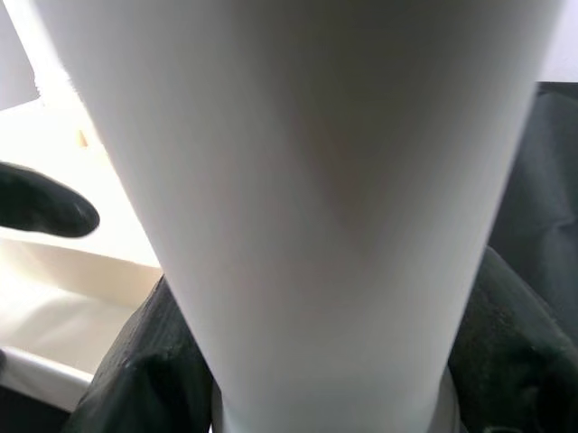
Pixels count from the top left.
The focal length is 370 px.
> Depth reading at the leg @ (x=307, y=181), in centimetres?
roughly 4.7 centimeters
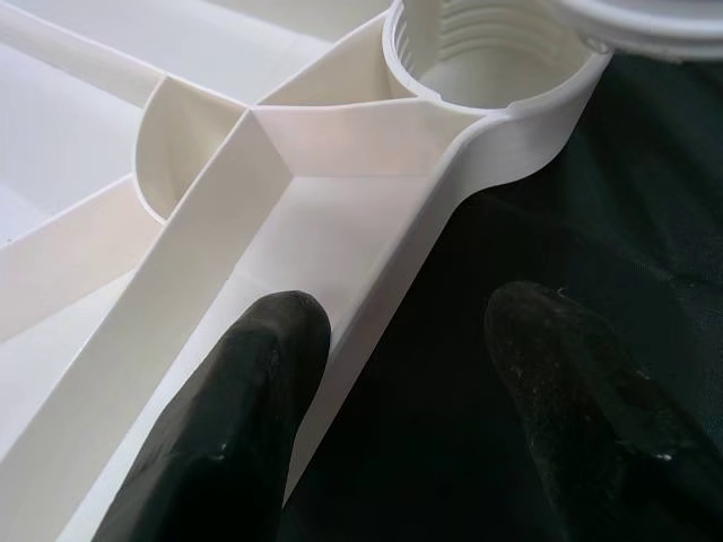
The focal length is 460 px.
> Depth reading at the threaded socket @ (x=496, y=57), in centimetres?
roughly 14.4 centimeters
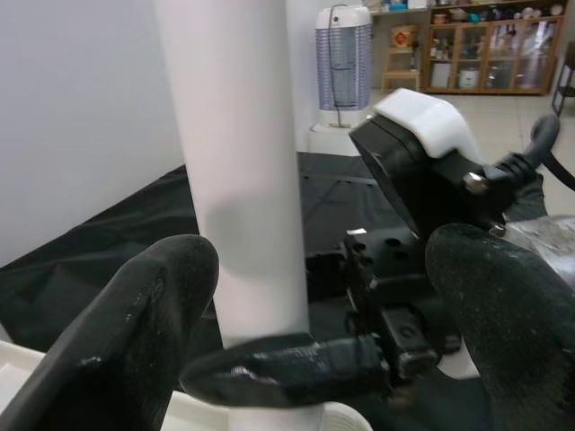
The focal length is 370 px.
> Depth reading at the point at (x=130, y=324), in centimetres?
roughly 5.9 centimeters
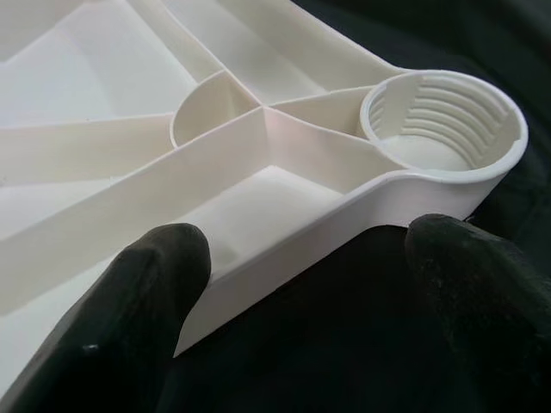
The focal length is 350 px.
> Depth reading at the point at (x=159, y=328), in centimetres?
roughly 6.8 centimeters
